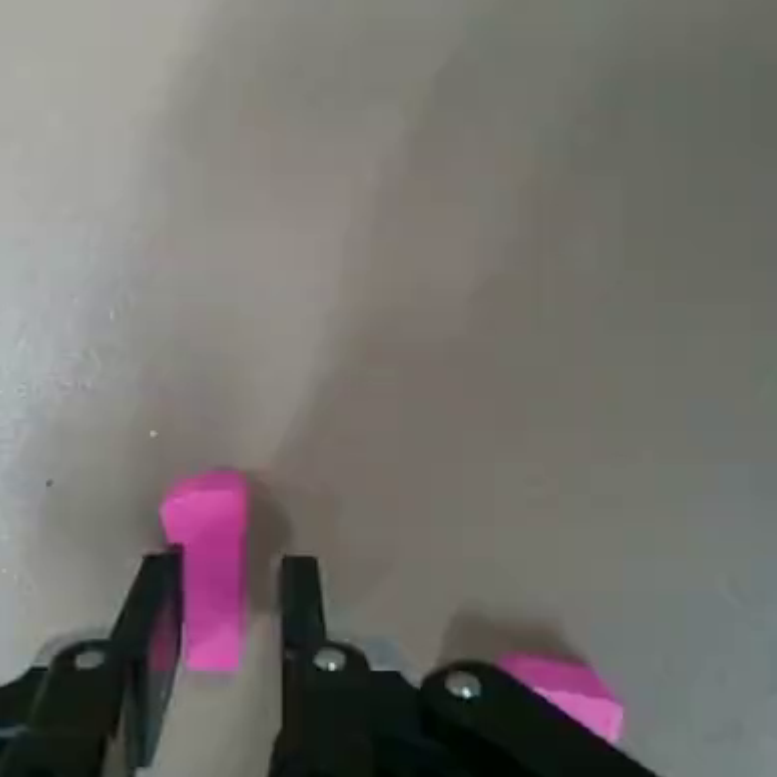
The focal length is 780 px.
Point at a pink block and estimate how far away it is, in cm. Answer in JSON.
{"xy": [205, 505], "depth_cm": 15.2}
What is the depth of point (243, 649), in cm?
16.4
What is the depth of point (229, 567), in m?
0.15
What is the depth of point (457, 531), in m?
0.16
